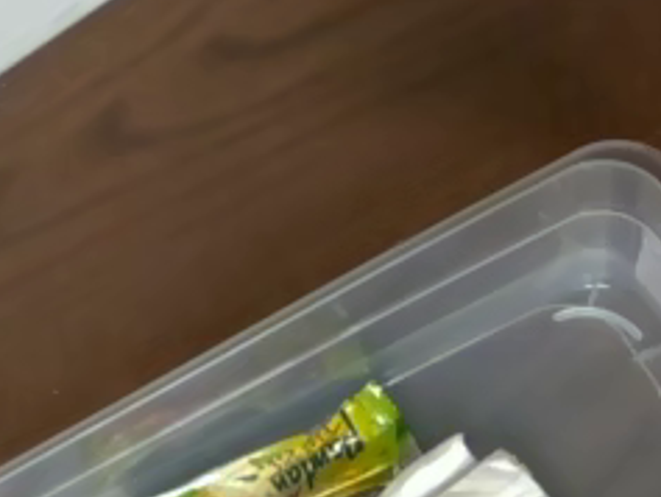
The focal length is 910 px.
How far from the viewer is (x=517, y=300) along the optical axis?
370mm

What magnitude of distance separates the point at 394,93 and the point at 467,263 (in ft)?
0.46

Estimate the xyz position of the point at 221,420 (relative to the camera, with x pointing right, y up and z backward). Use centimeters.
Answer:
(-4.2, -6.7, -35.0)

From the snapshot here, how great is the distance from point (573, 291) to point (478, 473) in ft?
0.27

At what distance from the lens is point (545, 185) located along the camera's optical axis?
29.7 cm

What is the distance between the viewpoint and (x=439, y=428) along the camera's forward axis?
372mm

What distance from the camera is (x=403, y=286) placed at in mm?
319

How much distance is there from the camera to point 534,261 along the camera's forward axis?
0.34 m

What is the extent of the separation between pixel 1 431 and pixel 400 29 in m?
0.28

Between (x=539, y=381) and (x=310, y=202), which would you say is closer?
(x=539, y=381)

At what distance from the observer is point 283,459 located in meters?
0.36

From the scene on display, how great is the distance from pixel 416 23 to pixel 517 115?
0.07 m

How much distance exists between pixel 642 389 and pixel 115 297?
0.23m

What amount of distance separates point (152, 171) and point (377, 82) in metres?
0.12

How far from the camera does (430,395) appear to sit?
1.236 feet

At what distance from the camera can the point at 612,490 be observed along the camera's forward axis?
1.147 ft

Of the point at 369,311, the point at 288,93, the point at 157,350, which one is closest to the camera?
the point at 369,311

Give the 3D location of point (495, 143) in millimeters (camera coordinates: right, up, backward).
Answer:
(68, 44, -416)

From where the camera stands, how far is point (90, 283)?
44.7 cm

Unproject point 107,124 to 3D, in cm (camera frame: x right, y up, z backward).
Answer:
(-12.0, 6.7, -47.9)

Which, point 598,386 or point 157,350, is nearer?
point 598,386

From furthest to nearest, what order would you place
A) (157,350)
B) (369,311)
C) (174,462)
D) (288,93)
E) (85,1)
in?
(85,1) > (288,93) > (157,350) > (174,462) > (369,311)

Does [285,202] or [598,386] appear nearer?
[598,386]
